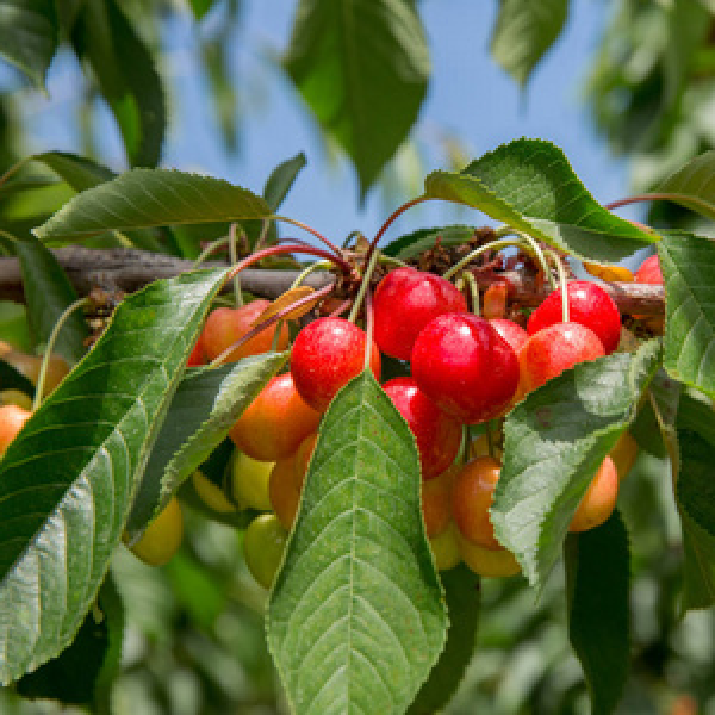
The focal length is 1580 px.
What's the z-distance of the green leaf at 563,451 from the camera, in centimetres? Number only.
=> 28.7
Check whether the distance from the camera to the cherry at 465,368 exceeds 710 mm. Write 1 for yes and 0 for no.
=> 0
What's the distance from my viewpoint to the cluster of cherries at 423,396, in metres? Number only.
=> 0.313
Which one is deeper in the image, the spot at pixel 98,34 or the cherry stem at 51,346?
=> spot at pixel 98,34
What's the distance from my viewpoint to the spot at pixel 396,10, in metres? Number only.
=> 0.472
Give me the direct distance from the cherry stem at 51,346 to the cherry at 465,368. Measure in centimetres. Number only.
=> 12.5
